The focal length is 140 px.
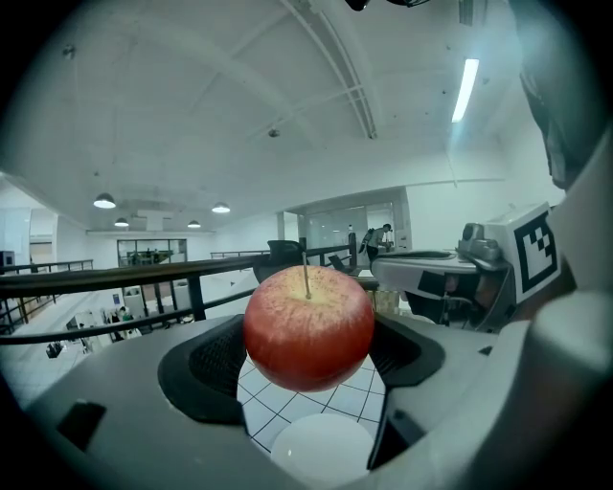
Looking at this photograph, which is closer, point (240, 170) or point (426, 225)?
point (426, 225)

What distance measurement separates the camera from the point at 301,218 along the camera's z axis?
16.580ft

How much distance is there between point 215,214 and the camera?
5200mm

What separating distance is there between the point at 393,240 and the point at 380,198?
50.58 inches

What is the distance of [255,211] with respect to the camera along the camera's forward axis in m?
4.206

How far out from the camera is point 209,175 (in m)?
3.378

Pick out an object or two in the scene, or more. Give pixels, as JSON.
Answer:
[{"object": "white plate", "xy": [321, 450]}]

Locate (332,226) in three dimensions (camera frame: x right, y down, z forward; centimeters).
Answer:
(86.4, -58.7, 471.5)

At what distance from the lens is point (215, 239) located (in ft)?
17.413

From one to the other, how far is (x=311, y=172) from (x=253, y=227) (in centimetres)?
253.2

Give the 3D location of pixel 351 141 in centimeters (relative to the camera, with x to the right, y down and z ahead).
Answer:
(97.7, -227.8, 272.5)

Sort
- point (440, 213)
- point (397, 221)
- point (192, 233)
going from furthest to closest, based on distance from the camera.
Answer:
point (192, 233)
point (397, 221)
point (440, 213)

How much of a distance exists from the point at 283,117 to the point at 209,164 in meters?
2.194

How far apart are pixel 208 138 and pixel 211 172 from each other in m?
1.261

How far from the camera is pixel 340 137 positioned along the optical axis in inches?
107.93

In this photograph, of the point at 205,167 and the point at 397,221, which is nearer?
the point at 205,167

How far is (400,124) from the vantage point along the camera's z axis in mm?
2091

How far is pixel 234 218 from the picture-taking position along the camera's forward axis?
4645 millimetres
